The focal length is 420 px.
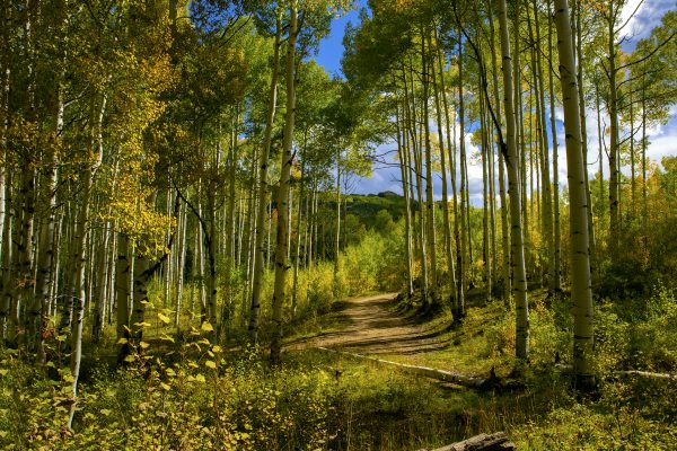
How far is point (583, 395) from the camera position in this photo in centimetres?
525

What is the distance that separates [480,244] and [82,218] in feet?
78.6

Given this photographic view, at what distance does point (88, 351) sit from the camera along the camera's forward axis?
1180 centimetres

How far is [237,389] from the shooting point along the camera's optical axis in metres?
6.03

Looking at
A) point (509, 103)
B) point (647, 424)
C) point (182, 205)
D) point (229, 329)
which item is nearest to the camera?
point (647, 424)

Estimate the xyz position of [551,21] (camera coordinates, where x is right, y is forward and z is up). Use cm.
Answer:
(590, 1170, 565)

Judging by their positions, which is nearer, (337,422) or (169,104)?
(337,422)

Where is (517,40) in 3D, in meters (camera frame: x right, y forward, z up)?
(4.29, 10.12, 4.45)

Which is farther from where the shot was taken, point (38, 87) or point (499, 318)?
point (499, 318)

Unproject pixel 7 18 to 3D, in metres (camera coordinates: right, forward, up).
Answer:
(-5.77, 7.35, 3.61)

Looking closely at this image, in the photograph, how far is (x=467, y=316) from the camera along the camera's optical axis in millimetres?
11984

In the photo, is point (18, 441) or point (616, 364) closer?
point (18, 441)

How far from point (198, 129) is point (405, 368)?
7907mm

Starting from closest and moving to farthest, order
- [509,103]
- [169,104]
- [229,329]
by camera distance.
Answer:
[509,103]
[169,104]
[229,329]

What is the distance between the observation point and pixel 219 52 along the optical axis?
36.7ft

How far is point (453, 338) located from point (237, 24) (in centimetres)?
1311

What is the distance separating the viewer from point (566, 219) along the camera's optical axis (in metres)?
17.8

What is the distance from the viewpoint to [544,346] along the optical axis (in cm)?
733

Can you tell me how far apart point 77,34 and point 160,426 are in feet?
22.6

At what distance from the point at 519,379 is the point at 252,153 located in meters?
16.3

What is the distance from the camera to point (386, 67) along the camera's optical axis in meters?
14.0

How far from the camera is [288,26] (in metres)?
9.79

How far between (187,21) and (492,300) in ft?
39.9
